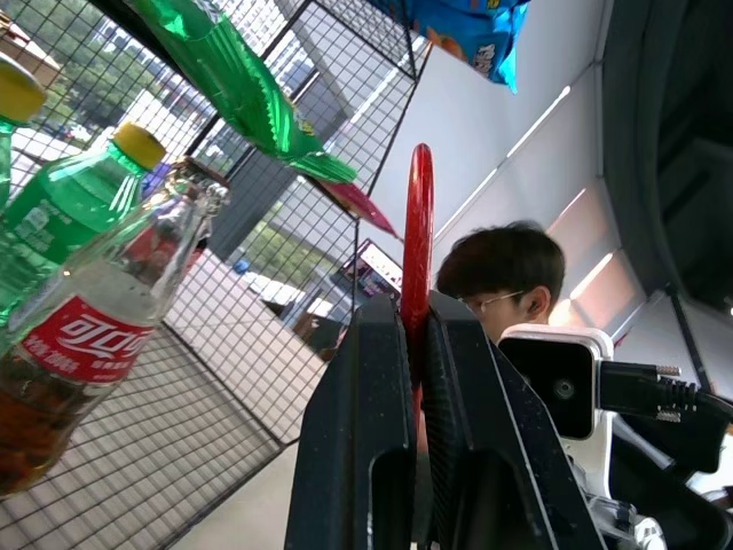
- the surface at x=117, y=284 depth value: 0.185 meters
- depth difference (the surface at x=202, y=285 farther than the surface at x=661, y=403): 0.435 meters
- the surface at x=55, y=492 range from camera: 0.230 meters
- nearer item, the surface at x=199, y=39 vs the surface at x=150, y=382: the surface at x=199, y=39
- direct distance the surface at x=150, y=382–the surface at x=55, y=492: 0.131 meters
